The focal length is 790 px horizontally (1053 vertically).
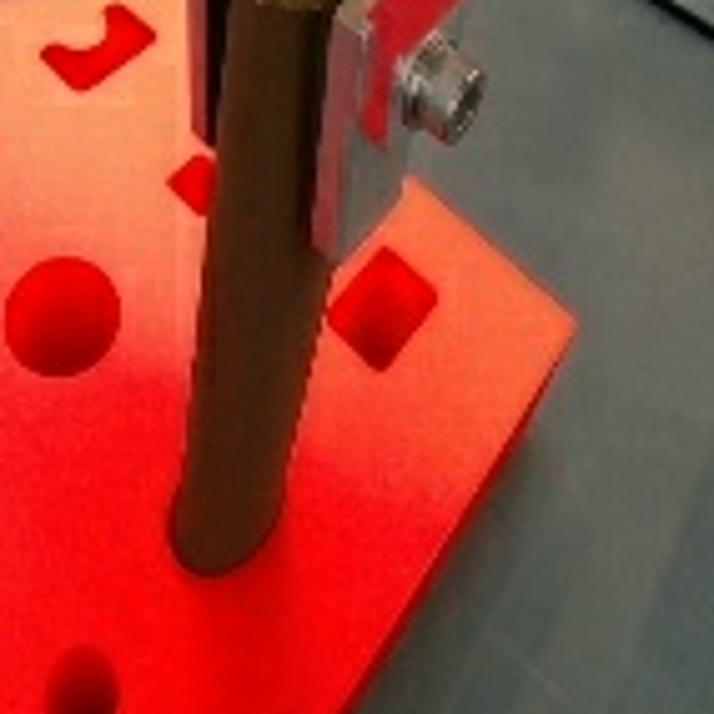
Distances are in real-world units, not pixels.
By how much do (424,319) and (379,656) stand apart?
0.272ft

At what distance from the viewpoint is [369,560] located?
218mm

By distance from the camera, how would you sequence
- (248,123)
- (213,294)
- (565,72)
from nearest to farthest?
(248,123) < (213,294) < (565,72)

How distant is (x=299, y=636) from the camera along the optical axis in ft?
0.669

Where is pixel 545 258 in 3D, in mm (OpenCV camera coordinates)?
(81, -32, 356)

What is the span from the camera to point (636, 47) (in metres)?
0.446

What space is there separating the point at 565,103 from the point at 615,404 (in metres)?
0.139

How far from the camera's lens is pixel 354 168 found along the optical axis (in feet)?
0.446

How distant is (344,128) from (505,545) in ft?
0.601

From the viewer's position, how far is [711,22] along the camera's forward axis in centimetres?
45.9

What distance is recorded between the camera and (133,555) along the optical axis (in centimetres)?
20.3

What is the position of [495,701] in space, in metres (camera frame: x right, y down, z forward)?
(0.043, 0.081, 0.260)

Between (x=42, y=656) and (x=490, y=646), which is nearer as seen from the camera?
(x=42, y=656)

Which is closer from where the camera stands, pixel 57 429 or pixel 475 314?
pixel 57 429

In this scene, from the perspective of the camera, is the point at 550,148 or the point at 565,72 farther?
the point at 565,72

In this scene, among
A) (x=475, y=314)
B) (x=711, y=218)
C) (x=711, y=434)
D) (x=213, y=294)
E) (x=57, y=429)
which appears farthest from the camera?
(x=711, y=218)

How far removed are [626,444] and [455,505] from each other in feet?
0.375

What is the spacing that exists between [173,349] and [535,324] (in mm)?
119

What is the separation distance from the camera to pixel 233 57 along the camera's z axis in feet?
0.432

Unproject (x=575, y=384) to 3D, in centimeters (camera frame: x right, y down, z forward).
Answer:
(8.5, 0.8, 32.7)

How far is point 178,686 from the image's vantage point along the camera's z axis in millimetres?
191

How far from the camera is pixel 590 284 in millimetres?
355

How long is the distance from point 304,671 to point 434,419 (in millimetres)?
72
